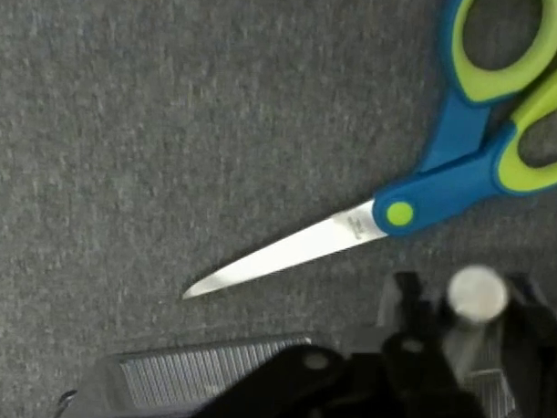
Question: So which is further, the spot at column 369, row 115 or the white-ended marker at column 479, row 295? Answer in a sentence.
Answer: I think the spot at column 369, row 115.

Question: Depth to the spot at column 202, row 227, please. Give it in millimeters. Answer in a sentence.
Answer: That's 268 millimetres.

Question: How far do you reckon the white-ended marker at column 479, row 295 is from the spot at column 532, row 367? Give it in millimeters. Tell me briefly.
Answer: Straight line: 22 millimetres.

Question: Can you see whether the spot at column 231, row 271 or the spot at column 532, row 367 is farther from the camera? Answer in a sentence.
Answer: My answer is the spot at column 231, row 271.

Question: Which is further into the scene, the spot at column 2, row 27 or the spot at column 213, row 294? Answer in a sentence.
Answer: I think the spot at column 213, row 294.

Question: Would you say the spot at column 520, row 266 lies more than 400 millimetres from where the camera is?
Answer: No.

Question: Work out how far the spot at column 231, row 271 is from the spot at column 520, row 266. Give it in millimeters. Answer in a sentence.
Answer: That's roughly 118 millimetres.

